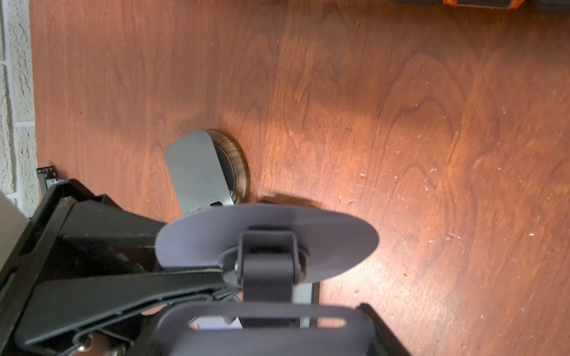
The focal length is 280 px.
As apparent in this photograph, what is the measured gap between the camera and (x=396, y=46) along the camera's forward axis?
19.8 cm

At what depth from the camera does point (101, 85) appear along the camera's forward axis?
368mm

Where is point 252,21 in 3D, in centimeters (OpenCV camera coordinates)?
(-3.0, -13.2, 24.5)

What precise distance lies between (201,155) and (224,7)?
5.26 inches

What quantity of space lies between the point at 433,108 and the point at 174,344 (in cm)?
19.7

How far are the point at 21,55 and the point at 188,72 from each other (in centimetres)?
47.7

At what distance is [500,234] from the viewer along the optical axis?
0.634 feet

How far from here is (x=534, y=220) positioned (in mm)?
184

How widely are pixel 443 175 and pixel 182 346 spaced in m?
0.190

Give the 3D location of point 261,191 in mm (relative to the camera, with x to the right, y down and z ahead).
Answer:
(-25, 12, 276)

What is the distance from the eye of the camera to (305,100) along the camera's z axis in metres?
0.237

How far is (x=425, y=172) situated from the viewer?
206mm

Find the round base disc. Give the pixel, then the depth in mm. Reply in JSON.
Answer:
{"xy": [270, 237], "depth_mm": 91}

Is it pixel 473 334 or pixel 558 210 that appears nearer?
pixel 558 210

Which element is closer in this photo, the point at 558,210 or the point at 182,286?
the point at 182,286

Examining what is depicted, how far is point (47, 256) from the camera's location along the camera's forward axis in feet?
0.400

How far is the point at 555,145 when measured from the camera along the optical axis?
6.78 inches

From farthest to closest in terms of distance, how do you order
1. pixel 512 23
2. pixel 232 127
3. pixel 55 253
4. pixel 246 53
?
pixel 232 127
pixel 246 53
pixel 512 23
pixel 55 253
